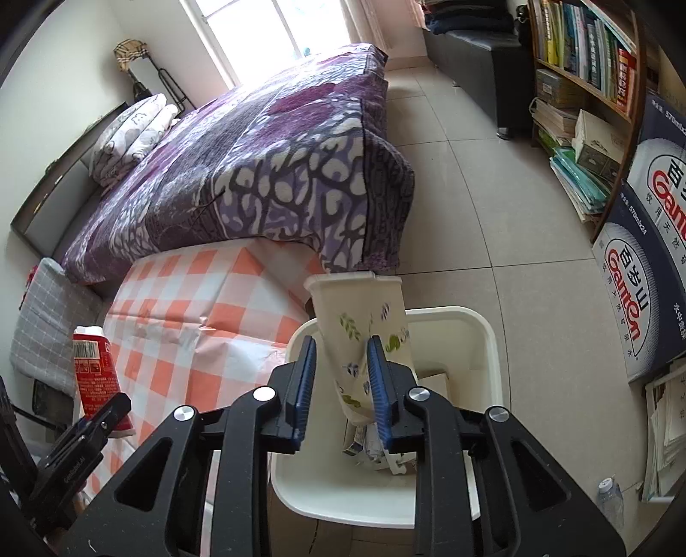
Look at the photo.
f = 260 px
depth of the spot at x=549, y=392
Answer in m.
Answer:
0.366 m
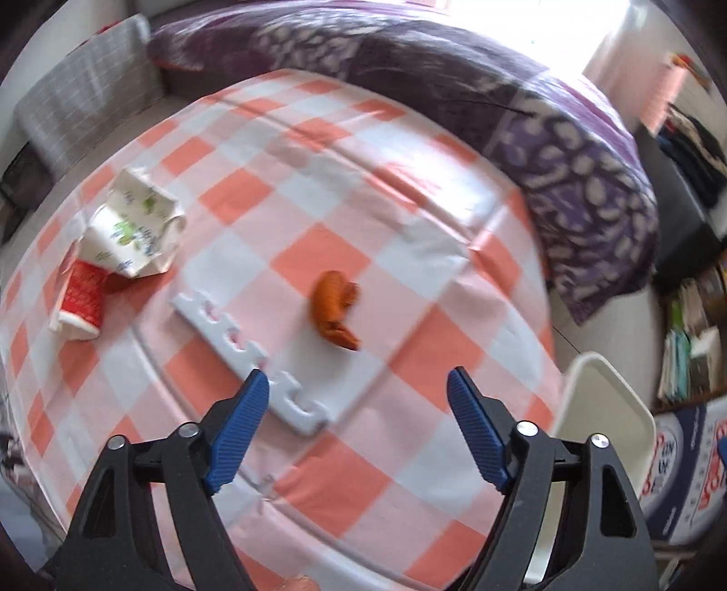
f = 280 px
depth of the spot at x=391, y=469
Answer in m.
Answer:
0.158 m
